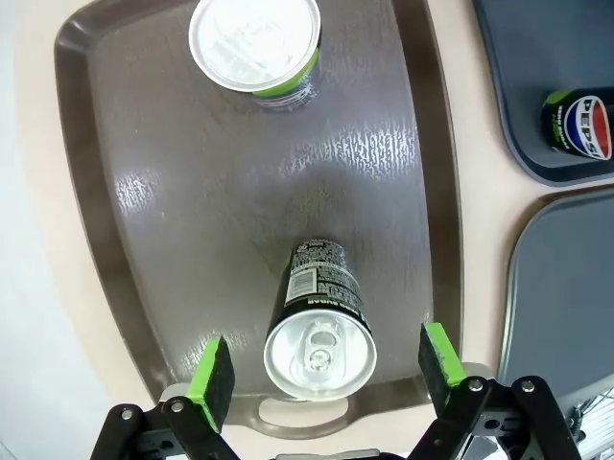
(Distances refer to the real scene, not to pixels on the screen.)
- How long would a straight line from the spot at (115, 81) to the spot at (459, 438) be? Reply in plain English.
- Roughly 0.305 metres in a straight line.
- Let me know the depth of the spot at (115, 81). Reply in plain English.
- I'd say 0.223 metres.
- Is it the case that the spot at (459, 438) lies farther from the camera than the spot at (534, 168)? True or false?
- false
- What's the distance from my viewpoint to the spot at (406, 162)? Reply in plain English.
- 0.240 metres from the camera.
- Give me the depth of the spot at (394, 51). Reply in plain English.
- Looks like 0.215 metres.
- I'm wondering how far the spot at (106, 183) is from the spot at (534, 168). Reply in plain English.
- About 0.350 metres.
- What's the distance to the spot at (573, 25) from the camera position? Reply in plain English.
- 0.192 metres or so.
